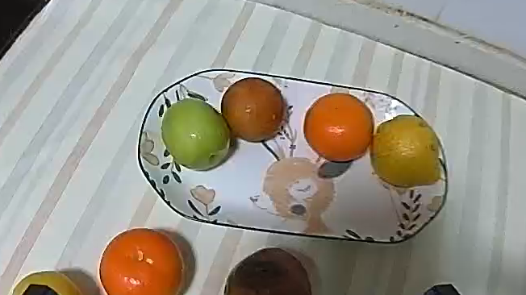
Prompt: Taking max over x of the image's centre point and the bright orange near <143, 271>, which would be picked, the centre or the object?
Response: The centre.

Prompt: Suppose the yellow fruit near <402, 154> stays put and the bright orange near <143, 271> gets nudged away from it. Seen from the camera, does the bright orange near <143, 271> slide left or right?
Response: Left.

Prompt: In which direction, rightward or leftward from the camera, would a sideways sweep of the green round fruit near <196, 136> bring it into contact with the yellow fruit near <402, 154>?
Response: Rightward.

